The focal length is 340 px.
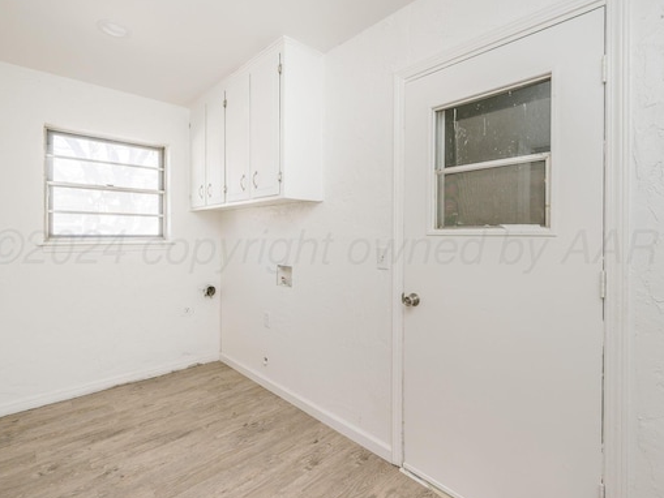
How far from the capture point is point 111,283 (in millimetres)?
2883

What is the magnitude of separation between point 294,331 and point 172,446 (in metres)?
1.05

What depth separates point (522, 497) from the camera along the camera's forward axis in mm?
1456

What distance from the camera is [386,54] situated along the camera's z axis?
77.3 inches

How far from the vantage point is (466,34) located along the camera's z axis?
1.63 m

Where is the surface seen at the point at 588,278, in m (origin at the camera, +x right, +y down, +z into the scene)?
(0.95, 0.11, 1.30)

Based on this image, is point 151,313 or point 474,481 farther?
point 151,313

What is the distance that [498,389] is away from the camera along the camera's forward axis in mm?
1526

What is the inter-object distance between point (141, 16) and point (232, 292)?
227 cm

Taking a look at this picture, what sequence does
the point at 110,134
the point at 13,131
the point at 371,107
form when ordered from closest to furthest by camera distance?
1. the point at 371,107
2. the point at 13,131
3. the point at 110,134

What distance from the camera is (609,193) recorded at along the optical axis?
4.09ft

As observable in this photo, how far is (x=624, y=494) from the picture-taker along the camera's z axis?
1217 mm

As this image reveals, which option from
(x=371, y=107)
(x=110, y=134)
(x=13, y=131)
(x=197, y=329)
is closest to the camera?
(x=371, y=107)

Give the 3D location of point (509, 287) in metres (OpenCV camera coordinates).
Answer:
(0.76, 0.17, 1.50)

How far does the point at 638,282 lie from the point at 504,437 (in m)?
0.83

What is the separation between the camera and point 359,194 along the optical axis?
211cm

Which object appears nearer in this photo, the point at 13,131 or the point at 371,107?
the point at 371,107

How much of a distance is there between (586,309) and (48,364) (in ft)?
11.4

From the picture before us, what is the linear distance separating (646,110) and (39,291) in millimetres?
3644

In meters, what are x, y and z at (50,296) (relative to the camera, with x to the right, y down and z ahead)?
(-2.19, 0.37, 2.60)

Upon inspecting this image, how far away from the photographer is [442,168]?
174cm

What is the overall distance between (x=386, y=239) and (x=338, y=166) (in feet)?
2.04

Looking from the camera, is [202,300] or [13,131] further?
[202,300]
